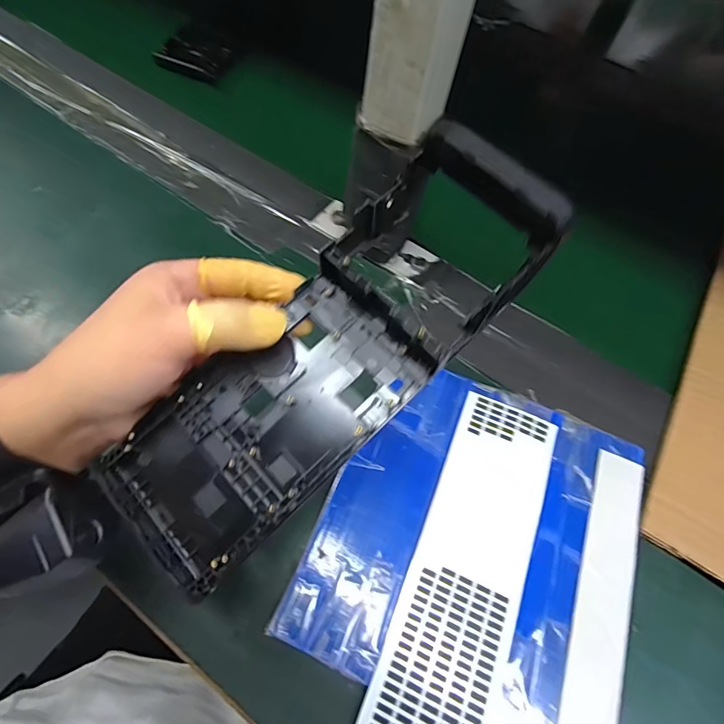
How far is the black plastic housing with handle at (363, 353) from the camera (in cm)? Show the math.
Edges: (144, 542), (522, 164)
Actual size ≈ 24.0 cm
Size in the image = √((522 − 144)² + (542 − 164)²) = 535 px
Focal length ≈ 440 px
Distance = focal length × actual size ÷ size in the image = 440 × 24.0 ÷ 535 = 19.7 cm
